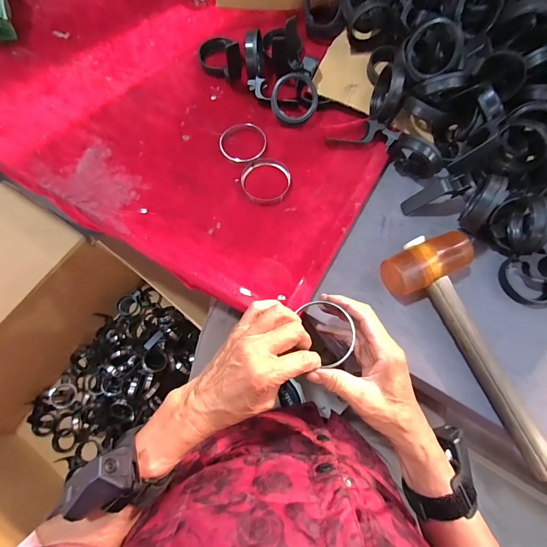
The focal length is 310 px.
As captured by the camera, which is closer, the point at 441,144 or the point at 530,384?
the point at 530,384

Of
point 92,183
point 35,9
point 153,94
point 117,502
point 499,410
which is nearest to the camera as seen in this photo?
point 117,502

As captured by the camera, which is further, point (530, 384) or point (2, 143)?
point (2, 143)

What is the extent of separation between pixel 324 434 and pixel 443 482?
176 mm

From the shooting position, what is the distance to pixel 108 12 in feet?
1.968

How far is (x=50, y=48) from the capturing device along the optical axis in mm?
573

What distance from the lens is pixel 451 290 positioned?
395mm

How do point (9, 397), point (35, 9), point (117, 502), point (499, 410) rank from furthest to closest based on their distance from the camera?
point (9, 397) > point (35, 9) > point (499, 410) > point (117, 502)

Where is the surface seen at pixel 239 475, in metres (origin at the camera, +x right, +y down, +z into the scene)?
(-0.031, 0.187, 0.290)

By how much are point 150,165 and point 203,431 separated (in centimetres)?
39.0

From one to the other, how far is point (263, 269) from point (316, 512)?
0.892 feet

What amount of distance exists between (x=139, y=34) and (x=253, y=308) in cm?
58.7

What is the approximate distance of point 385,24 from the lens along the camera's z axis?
50.9 centimetres

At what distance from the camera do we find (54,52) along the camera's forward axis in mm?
570

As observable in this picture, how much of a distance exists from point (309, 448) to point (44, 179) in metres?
0.549

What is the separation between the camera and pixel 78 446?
990 millimetres

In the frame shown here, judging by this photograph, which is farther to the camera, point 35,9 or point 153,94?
point 35,9

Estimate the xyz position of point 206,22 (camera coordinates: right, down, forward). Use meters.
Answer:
(-0.125, -0.465, 0.581)

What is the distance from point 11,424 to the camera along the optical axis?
98.2 cm

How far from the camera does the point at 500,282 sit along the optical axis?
432 millimetres

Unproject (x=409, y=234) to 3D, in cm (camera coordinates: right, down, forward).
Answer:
(19.9, -5.7, 45.9)

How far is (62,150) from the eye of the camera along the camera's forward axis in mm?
494

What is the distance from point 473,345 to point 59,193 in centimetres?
61.1
